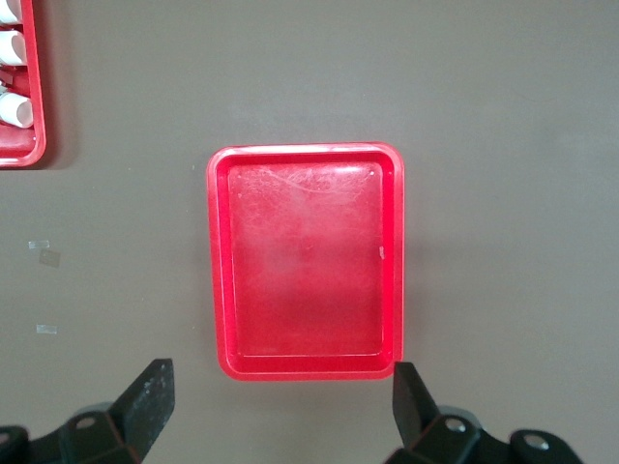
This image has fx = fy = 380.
you're the gripper. is the tray at [306, 217] less than 70 centimetres from your fingertips? Reply YES or NO.
YES.

